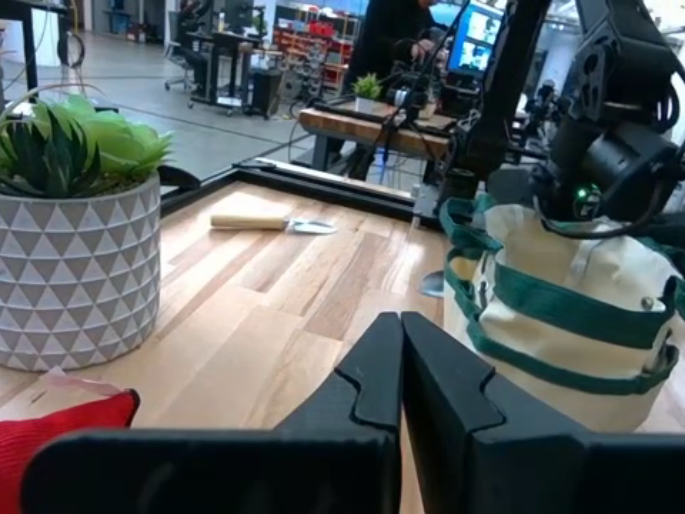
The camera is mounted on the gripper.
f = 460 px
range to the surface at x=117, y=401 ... 23.3 centimetres
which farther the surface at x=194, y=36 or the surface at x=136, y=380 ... the surface at x=194, y=36
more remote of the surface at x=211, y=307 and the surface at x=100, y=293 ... the surface at x=211, y=307
